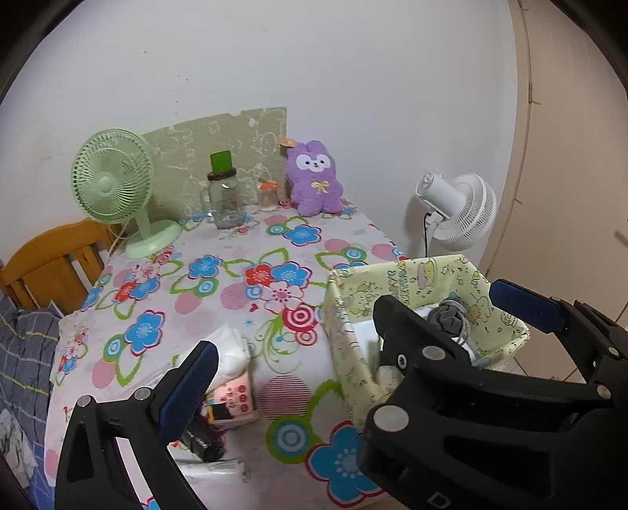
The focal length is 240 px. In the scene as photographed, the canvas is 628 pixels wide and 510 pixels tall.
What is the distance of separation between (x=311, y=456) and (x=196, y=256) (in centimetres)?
43.5

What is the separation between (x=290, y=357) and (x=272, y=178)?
543mm

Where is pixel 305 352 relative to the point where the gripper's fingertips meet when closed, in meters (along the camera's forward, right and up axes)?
(0.164, -0.014, -0.065)

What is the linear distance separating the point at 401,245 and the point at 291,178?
0.574 m

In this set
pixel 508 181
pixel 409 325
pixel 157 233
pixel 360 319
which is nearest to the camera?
pixel 409 325

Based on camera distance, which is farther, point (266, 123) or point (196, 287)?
point (266, 123)

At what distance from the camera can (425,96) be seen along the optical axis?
59.4 centimetres

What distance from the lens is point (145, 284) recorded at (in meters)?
0.400

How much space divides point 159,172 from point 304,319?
588mm

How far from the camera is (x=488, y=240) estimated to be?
107.2 cm

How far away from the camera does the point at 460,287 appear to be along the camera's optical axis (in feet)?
0.945

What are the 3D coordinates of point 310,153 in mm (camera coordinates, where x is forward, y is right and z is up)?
(591, -16, 323)

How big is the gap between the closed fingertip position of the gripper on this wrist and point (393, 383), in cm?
11.2

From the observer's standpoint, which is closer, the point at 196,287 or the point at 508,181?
the point at 196,287

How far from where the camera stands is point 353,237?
1.697 ft

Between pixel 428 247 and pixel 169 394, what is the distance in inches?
33.86

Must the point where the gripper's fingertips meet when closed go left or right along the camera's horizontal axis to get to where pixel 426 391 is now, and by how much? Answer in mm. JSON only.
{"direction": "right", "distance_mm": 30}

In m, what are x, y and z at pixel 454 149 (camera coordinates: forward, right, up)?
(0.746, 0.543, 0.492)

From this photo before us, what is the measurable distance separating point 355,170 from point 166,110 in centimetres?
60.0

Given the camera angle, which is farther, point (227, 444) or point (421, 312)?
point (421, 312)

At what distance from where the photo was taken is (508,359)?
17.3cm

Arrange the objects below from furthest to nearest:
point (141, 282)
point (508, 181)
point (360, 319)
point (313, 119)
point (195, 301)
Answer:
point (508, 181), point (313, 119), point (141, 282), point (195, 301), point (360, 319)

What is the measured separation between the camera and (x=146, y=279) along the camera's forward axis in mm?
412

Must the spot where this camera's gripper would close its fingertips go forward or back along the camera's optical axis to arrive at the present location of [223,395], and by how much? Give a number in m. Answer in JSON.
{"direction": "forward", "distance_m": 0.081}

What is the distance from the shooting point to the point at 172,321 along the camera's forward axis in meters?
0.329

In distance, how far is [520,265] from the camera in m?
0.867

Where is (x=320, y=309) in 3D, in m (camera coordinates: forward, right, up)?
(0.352, 0.006, -0.052)
